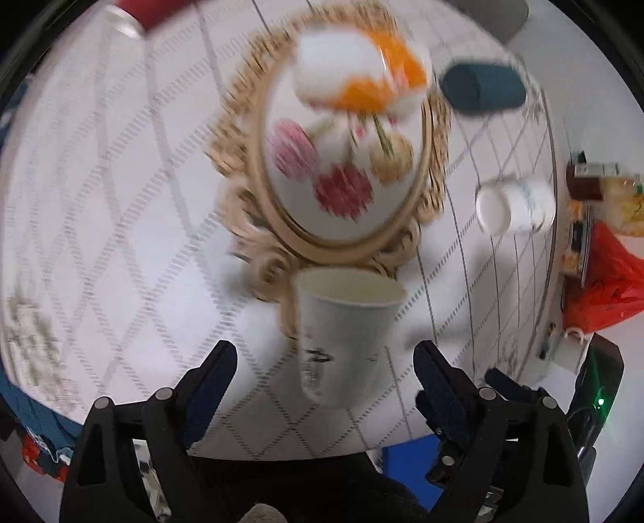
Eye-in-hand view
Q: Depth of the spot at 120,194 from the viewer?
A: It's roughly 15.4cm from the lens.
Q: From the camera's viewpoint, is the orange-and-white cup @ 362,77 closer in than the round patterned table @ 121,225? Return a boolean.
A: True
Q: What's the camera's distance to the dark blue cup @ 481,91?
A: Roughly 15.2cm.
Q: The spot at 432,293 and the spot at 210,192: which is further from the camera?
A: Farther: the spot at 432,293
